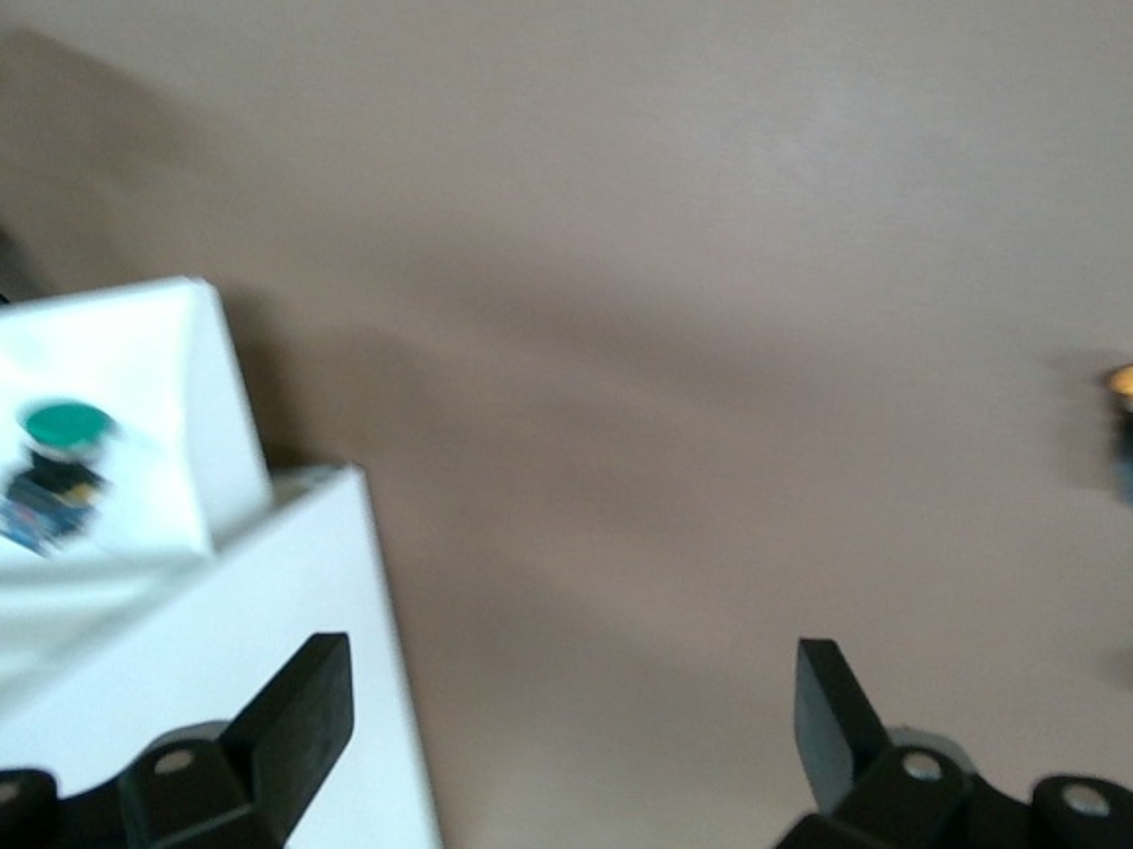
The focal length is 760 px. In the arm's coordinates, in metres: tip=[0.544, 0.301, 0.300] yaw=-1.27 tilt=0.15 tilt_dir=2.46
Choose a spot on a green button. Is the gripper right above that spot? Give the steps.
Green button: pixel (63, 423)
Spot straight below the gripper: (670, 382)
Offset right in the image ≈ -0.314 m
Offset up in the image ≈ -0.006 m
Image right, in the arm's axes = (cos(yaw), sin(yaw)) = (cos(-1.27), sin(-1.27)) = (0.296, -0.955)
Image up, in the arm's axes = (-sin(yaw), cos(yaw)) = (0.955, 0.296)
Move = offset right × image right + offset up × image up = -0.314 × (0.296, -0.955) + (-0.006) × (0.955, 0.296) = (-0.099, 0.298) m
Target = tip + move = (0.544, 0.301) + (-0.099, 0.298) = (0.445, 0.599) m
Length of the move = √((-0.099)² + 0.298²) = 0.314 m
Lined up (within 0.02 m)? 0.314 ≥ 0.02, so no
